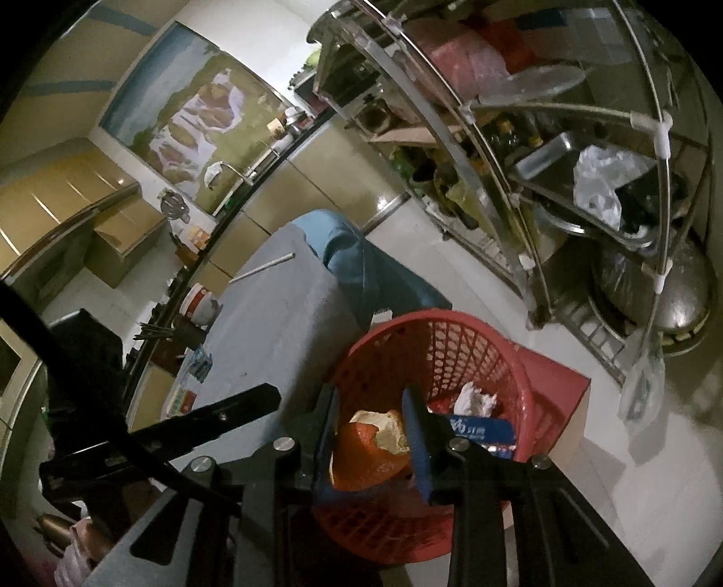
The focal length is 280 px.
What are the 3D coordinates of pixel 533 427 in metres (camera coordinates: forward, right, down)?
(0.152, 0.113, 0.074)

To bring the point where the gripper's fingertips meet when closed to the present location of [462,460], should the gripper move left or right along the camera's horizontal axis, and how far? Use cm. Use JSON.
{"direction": "right", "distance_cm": 2.8}

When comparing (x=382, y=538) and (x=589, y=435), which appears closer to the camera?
(x=382, y=538)

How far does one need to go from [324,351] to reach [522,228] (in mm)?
460

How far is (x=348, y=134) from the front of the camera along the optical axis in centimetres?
135.6

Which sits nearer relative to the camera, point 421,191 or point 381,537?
point 381,537

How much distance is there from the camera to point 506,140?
0.56 meters

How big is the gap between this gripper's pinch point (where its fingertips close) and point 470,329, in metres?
0.14

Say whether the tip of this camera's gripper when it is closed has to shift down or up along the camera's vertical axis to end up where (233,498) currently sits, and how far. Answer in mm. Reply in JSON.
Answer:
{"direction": "down", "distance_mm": 17}

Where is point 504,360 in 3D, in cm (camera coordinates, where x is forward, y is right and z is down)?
(19.7, 10.9, 3.3)

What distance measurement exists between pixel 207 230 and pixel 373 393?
232.6 centimetres

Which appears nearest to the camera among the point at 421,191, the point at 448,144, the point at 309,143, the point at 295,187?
the point at 448,144

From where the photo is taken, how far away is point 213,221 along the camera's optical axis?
2002mm

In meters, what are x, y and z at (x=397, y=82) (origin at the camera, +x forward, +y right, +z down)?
(0.319, 0.050, -0.371)

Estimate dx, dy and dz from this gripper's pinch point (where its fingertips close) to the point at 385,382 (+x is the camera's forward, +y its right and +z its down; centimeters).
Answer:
(21.1, 2.3, 4.4)

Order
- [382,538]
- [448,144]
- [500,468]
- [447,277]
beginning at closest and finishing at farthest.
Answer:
[500,468], [382,538], [448,144], [447,277]

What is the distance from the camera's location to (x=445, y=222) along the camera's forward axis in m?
0.96

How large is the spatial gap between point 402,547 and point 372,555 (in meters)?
0.03

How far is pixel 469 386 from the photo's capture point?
0.993ft

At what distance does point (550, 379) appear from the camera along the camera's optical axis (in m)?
0.27

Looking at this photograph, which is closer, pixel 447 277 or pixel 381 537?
pixel 381 537

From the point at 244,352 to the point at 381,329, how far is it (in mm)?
250

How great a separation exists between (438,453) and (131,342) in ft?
6.56

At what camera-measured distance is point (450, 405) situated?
0.33 metres

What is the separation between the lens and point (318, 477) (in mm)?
69

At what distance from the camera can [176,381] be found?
2.699 feet

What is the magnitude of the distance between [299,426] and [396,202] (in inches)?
69.67
